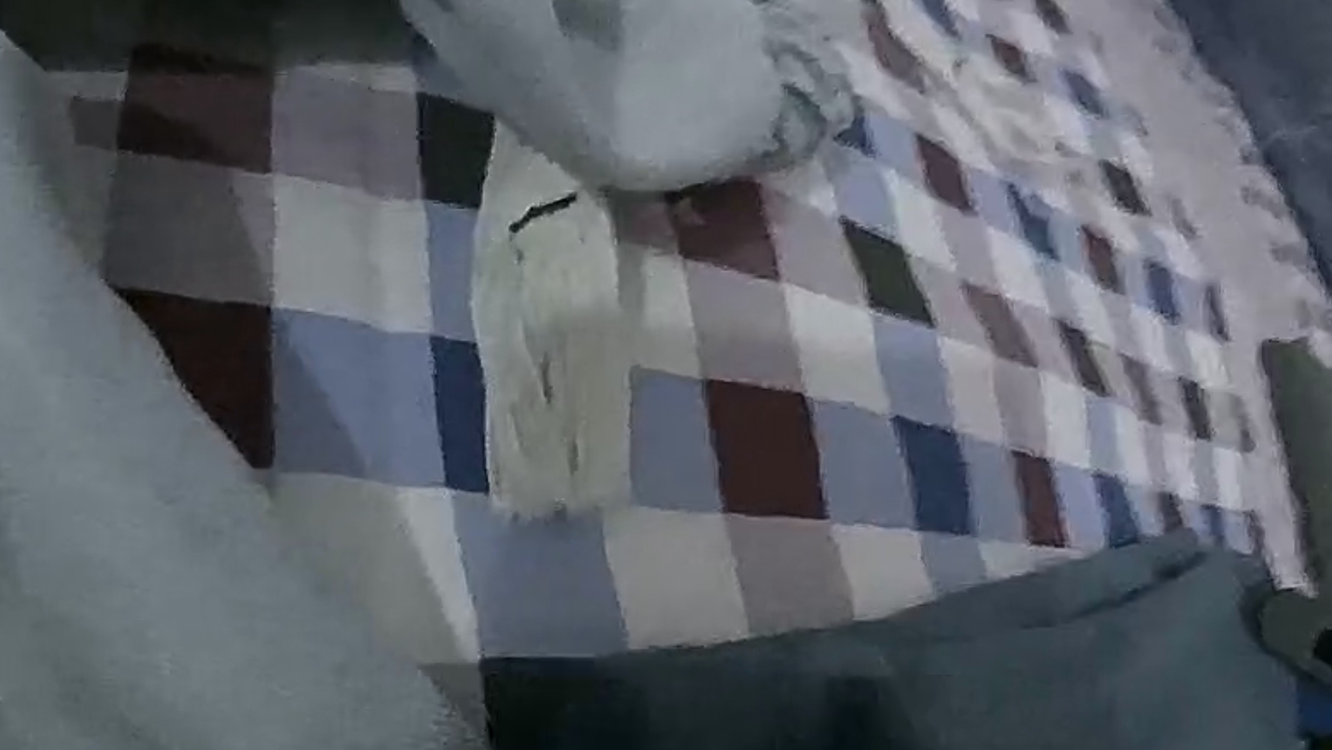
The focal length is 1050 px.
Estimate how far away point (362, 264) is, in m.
0.149
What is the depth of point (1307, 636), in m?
0.258
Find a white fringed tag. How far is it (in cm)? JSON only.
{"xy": [555, 338], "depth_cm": 15.4}
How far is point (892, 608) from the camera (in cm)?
19.2
